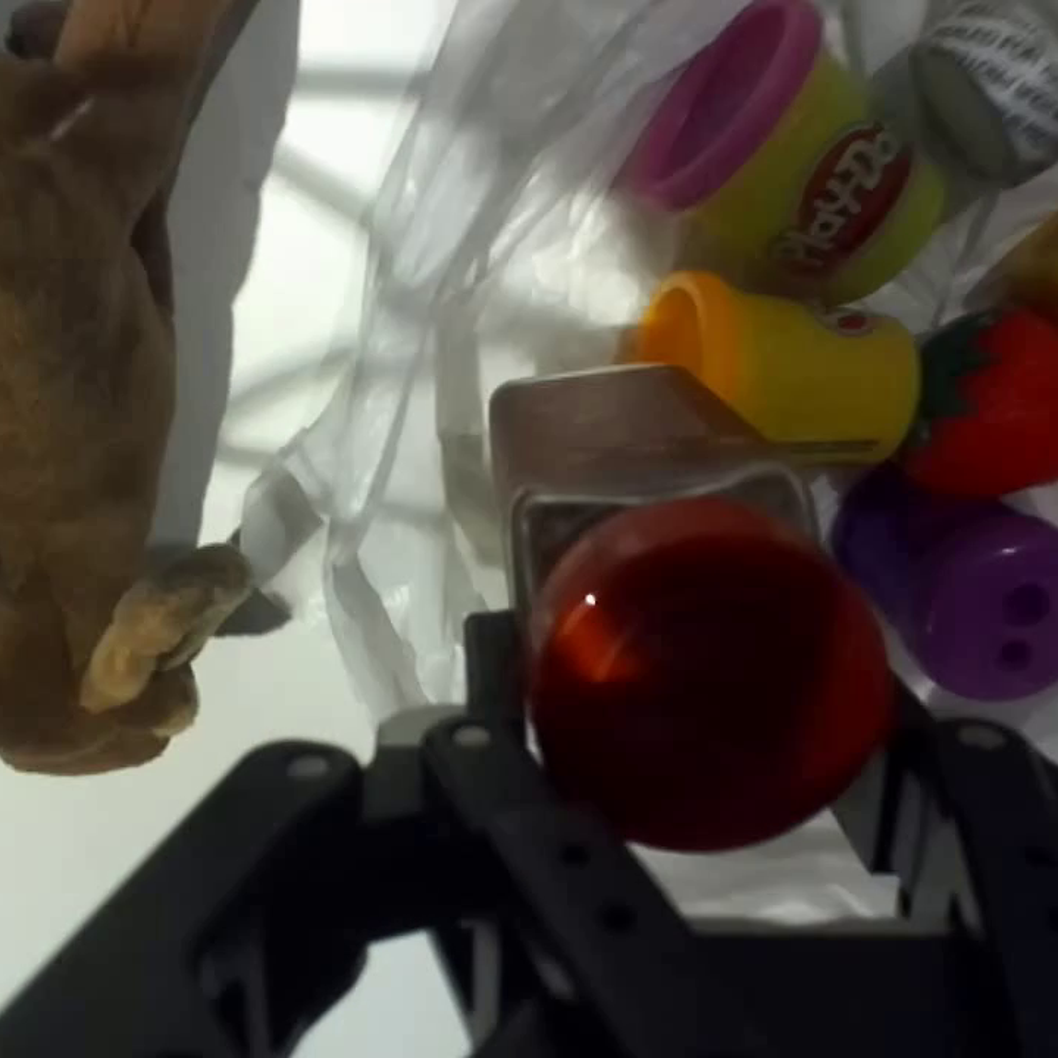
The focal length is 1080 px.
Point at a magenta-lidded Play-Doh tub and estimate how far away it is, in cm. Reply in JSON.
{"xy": [810, 193], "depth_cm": 22.8}
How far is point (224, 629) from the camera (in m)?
0.310
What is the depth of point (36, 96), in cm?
18.6
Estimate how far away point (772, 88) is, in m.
0.215
